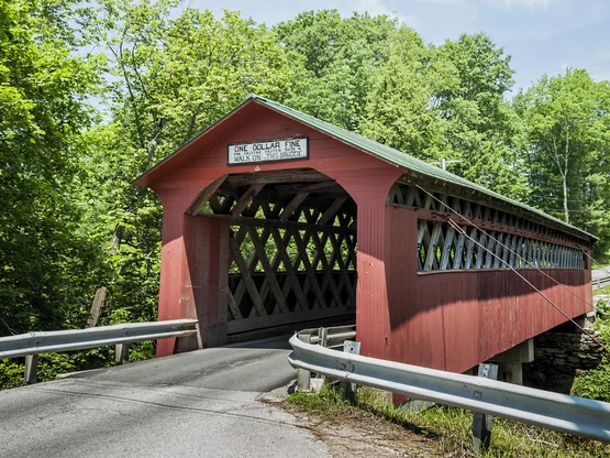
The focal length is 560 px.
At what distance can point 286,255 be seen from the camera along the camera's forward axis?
11.9 metres

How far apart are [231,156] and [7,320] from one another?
6.11 metres

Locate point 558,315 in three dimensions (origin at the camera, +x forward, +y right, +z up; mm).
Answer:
(16946, 7650, -2599)

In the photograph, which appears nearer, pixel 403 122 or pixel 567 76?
pixel 403 122

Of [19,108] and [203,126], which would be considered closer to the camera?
[19,108]

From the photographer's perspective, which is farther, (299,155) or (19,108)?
(19,108)

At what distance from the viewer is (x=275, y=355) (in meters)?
8.75

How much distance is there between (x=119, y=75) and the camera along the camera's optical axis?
1901 cm

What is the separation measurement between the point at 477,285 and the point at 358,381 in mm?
5199

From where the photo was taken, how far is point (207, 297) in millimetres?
9486

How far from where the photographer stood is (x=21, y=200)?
1113cm

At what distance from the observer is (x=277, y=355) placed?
8.75 meters

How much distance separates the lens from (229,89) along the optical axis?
61.9 ft

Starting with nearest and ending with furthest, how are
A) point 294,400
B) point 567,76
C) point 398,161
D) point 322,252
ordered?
point 294,400 < point 398,161 < point 322,252 < point 567,76

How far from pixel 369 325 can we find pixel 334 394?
56.7 inches

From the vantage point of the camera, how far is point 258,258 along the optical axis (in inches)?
449

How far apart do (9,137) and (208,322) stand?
208 inches

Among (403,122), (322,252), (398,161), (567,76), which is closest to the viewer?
(398,161)

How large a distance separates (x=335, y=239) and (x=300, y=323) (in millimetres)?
2866

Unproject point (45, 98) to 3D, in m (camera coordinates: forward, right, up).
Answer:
(11.94, -5.50, 2.76)

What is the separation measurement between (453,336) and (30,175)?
9.14m

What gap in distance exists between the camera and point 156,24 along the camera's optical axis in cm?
1888

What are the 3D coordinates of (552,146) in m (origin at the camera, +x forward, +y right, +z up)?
(39.61, 17.42, 5.77)
